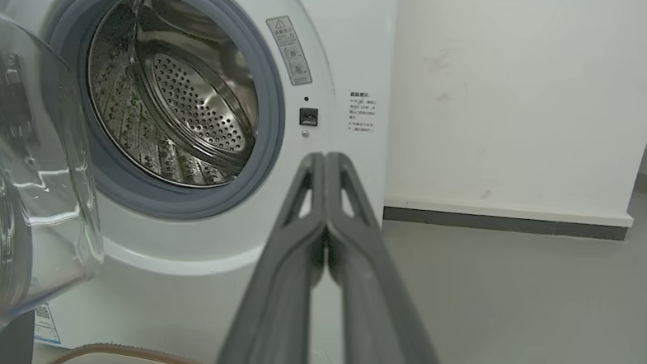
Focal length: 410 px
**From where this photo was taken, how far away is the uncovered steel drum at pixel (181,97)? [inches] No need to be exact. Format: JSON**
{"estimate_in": 36}

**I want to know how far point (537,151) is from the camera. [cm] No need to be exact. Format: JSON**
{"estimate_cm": 104}

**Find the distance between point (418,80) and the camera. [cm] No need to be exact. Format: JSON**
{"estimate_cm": 101}

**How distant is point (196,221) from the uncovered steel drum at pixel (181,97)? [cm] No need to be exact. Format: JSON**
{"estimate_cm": 44}

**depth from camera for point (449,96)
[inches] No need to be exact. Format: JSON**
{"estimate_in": 40}

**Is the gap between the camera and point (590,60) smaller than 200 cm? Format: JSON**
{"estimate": true}

